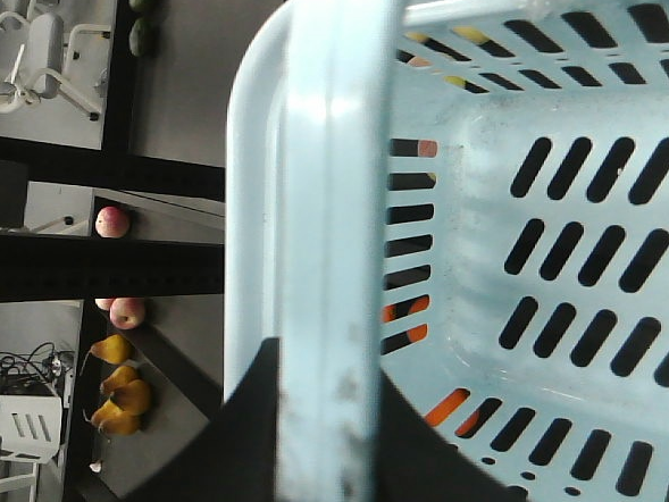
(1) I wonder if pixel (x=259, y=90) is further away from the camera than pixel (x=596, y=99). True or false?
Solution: False.
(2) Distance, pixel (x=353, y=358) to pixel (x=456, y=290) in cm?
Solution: 25.1 centimeters.
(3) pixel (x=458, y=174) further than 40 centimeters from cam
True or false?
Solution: False.
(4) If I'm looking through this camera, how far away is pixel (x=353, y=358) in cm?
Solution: 7.4 centimeters.
